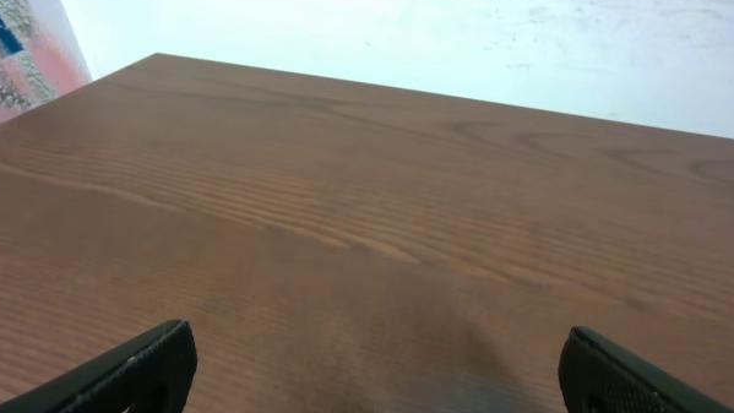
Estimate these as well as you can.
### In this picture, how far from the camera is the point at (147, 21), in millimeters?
approx. 681 mm

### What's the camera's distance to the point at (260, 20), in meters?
approx. 0.629 m

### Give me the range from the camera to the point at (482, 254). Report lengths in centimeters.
approx. 33.6 cm

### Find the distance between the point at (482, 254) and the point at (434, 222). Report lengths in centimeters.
approx. 5.4 cm

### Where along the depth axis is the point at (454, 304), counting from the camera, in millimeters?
approx. 295 mm

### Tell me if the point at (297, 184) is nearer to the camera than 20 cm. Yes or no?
no

